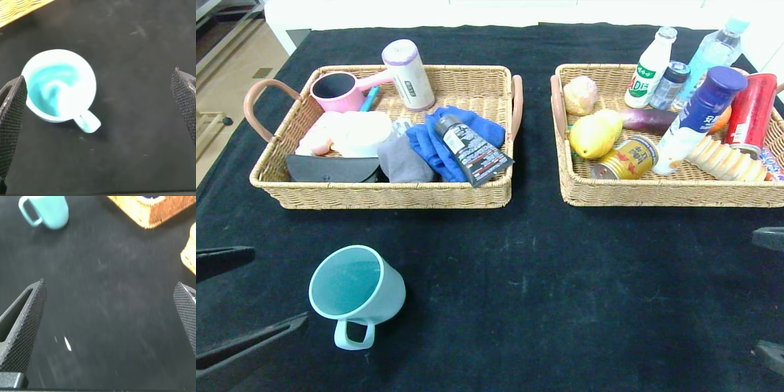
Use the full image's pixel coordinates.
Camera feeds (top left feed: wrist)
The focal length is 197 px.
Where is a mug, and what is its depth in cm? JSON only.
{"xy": [59, 93], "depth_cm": 29.9}
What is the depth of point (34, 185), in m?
0.263
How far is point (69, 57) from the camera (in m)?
0.222
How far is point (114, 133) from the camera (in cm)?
30.0
